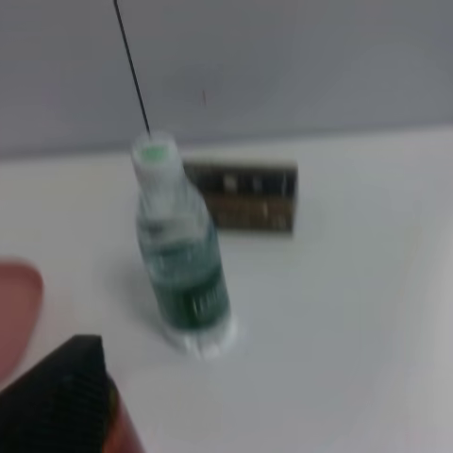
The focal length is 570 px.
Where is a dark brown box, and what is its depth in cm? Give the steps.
Location: (243, 195)
Edges: (238, 230), (241, 164)
Apparent size = sqrt((241 - 238)^2 + (230 - 164)^2) = 66 px
Actual size: about 6.7 cm
Depth = focal length * actual size / apparent size = 570 * 6.7 / 66 = 57.9 cm
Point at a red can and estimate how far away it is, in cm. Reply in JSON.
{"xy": [124, 429], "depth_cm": 37.3}
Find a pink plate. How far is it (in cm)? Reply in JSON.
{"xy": [6, 311], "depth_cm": 50.7}
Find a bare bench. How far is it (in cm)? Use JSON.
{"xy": [377, 311], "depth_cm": 49.3}
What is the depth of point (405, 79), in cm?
68.0
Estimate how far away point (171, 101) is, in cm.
67.7
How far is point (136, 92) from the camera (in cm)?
65.9
